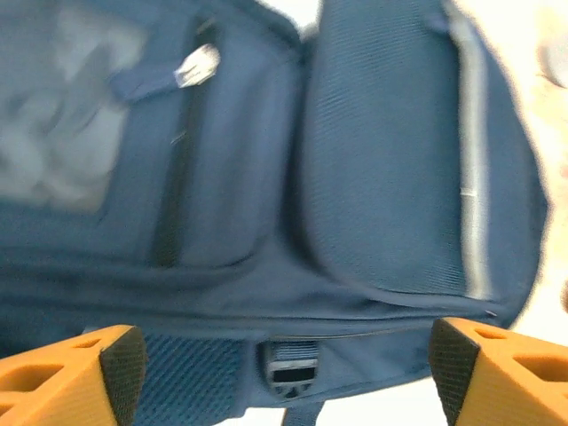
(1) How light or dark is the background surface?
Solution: It is very pale, looking white to light beige where it shows at the edges.
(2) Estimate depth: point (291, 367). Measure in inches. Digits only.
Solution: 6.9
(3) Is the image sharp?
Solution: No, much of it looks blurry, with smeared and wavy edges.
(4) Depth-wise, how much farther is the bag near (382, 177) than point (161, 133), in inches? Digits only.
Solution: 1.1
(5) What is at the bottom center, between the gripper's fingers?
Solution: It is a dark strap buckle with a strap hanging below it.
